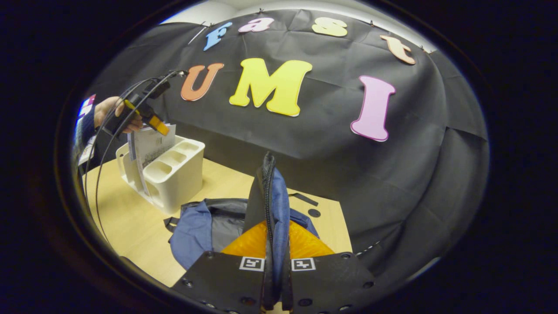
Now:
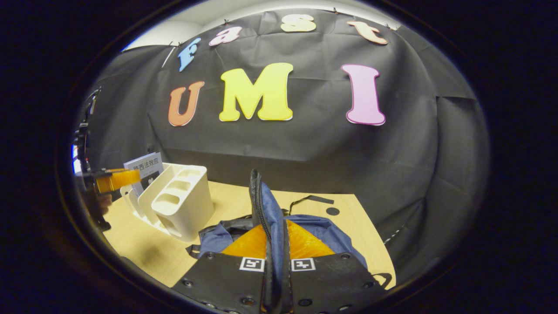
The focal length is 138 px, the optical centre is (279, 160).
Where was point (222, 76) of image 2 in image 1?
[242, 63]
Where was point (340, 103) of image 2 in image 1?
[348, 112]
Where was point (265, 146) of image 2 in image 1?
[265, 137]
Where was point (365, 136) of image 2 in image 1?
[363, 148]
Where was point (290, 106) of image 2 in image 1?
[299, 103]
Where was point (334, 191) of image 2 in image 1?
[321, 195]
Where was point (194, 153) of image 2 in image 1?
[196, 129]
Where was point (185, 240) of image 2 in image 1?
[166, 211]
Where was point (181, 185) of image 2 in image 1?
[177, 156]
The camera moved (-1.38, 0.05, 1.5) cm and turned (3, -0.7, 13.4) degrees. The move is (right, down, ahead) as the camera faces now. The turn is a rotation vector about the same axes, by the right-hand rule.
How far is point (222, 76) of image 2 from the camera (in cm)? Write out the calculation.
In image 1: (242, 63)
Lens distortion: too large to triangulate
Depth ≈ 53.7 cm
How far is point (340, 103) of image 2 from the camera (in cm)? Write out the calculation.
In image 1: (348, 112)
Lens distortion: too large to triangulate
Depth ≈ 44.6 cm
